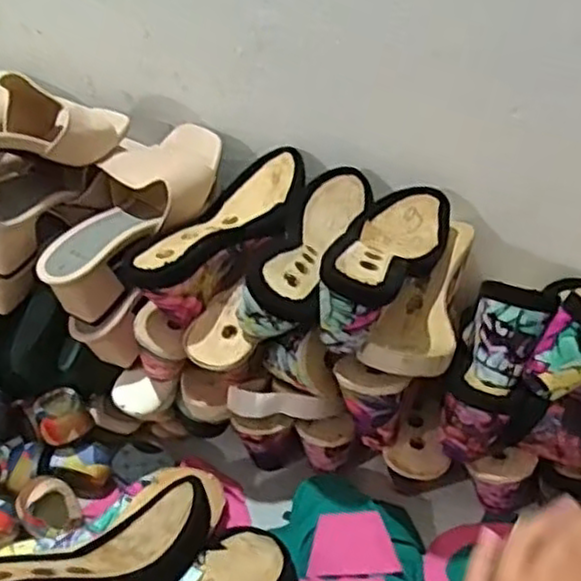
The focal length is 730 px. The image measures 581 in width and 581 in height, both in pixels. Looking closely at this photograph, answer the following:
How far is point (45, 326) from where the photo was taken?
701 mm

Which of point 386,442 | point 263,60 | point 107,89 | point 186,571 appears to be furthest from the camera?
point 107,89

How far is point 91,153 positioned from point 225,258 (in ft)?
0.525

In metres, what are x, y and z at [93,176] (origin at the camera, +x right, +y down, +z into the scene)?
(-0.190, -0.109, 0.708)

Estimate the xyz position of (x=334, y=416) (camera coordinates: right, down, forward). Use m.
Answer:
(0.041, 0.117, 0.669)

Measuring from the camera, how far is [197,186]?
27.87 inches

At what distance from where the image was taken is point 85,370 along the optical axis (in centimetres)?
72.9

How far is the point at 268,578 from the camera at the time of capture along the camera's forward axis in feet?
1.914

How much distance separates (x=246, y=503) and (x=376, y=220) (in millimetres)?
303

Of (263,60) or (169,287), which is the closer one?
(169,287)

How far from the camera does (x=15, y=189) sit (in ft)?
2.167

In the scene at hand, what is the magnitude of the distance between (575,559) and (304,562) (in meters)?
0.360

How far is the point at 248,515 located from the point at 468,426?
242 mm

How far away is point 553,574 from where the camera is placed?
323 mm

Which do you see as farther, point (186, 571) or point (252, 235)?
point (252, 235)

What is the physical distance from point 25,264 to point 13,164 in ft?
0.376

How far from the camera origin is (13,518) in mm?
661

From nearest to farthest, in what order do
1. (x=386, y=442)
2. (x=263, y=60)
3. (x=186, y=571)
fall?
(x=186, y=571) → (x=386, y=442) → (x=263, y=60)

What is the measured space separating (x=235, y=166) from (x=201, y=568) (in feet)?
1.340

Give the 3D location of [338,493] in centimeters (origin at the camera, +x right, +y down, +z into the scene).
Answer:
(4.5, 19.0, 67.0)

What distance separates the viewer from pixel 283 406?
650 millimetres

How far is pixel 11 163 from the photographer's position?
719 millimetres

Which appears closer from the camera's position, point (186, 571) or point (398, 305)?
point (186, 571)
